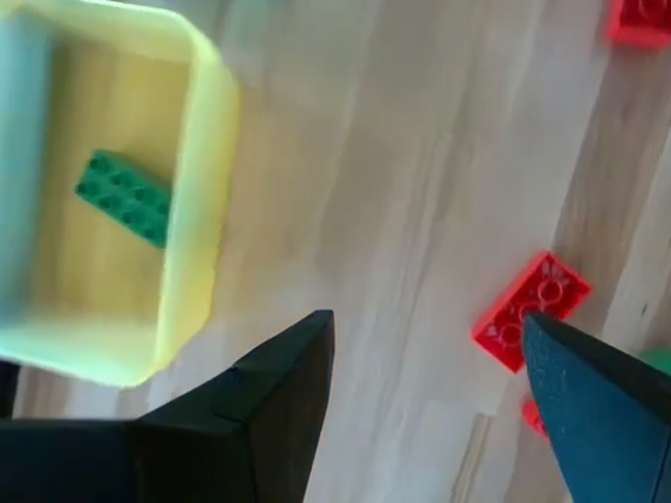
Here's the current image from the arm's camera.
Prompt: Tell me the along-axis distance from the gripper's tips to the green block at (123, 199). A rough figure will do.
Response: Around 16 cm

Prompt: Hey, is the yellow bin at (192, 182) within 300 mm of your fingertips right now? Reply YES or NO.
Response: YES

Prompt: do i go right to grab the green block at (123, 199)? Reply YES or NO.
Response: NO

